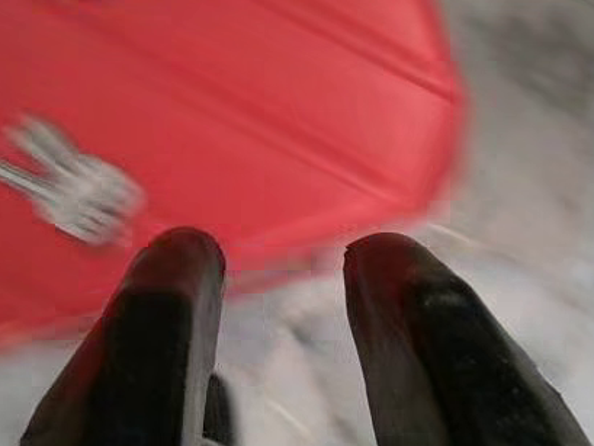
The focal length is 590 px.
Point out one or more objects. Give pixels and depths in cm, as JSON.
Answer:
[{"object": "red plastic stool", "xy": [89, 77], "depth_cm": 21.9}]

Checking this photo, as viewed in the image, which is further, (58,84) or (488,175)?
(488,175)

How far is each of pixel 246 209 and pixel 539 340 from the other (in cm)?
58.4

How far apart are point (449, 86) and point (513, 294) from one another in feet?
1.716

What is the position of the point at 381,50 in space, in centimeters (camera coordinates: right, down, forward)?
(3.3, -6.9, 23.4)

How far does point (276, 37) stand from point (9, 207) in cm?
12.1

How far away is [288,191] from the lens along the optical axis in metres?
0.226

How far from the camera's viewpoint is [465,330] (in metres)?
0.066

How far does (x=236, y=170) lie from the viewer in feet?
0.735

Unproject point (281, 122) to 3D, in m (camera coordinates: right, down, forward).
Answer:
(-0.007, -0.039, 0.228)

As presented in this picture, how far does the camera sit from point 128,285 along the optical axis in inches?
2.88

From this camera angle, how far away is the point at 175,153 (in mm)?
221

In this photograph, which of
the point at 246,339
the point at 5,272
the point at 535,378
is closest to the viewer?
the point at 535,378

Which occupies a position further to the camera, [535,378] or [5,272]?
[5,272]

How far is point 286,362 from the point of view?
669 millimetres

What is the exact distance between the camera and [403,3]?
0.237 meters

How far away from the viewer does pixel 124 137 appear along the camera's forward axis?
21.9 cm

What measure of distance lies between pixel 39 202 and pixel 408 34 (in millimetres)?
157
